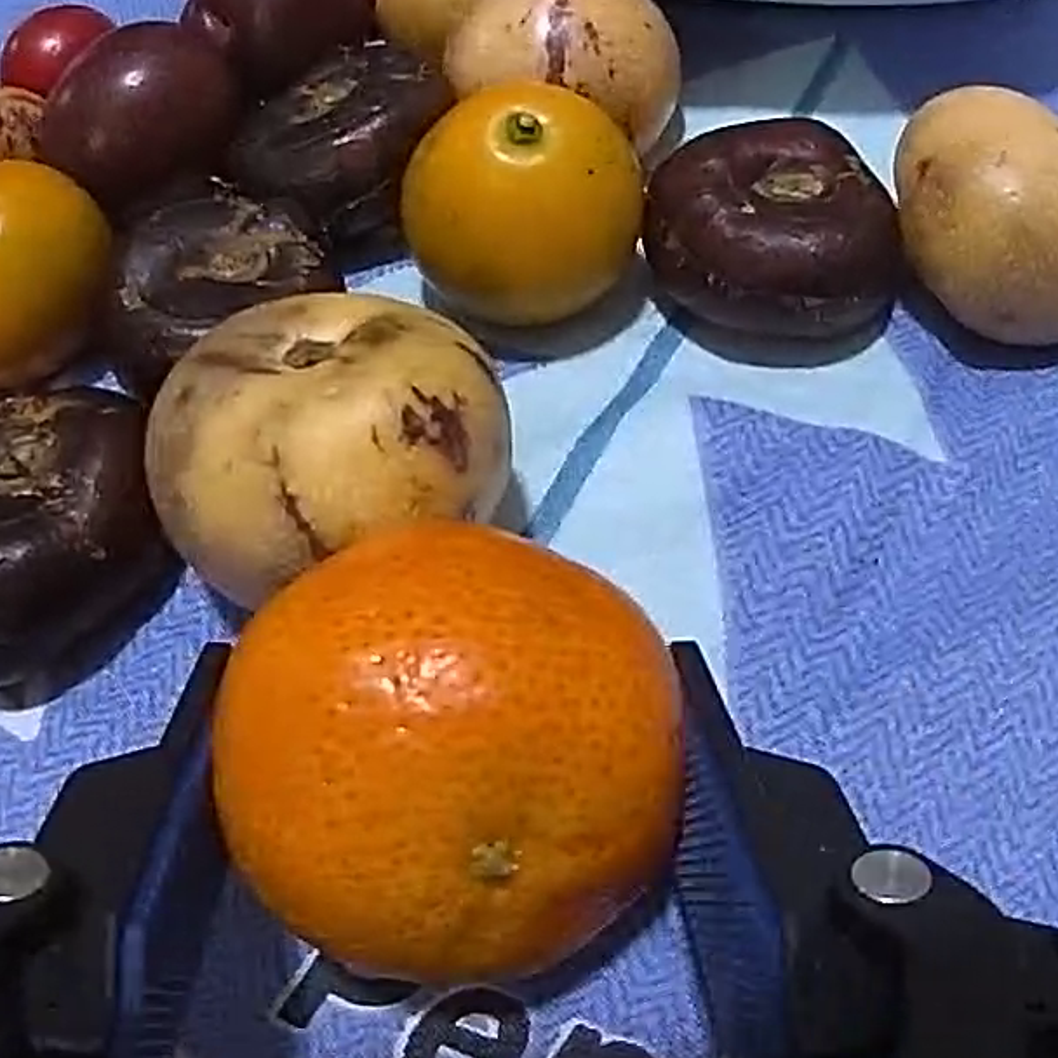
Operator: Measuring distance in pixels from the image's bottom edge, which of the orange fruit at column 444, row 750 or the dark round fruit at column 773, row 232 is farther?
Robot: the dark round fruit
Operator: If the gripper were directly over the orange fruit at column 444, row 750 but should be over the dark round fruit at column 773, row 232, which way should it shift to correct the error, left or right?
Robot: right
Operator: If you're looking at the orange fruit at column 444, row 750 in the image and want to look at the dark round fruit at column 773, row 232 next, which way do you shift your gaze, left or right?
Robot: right
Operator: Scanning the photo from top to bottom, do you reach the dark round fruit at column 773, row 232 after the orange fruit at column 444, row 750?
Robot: no
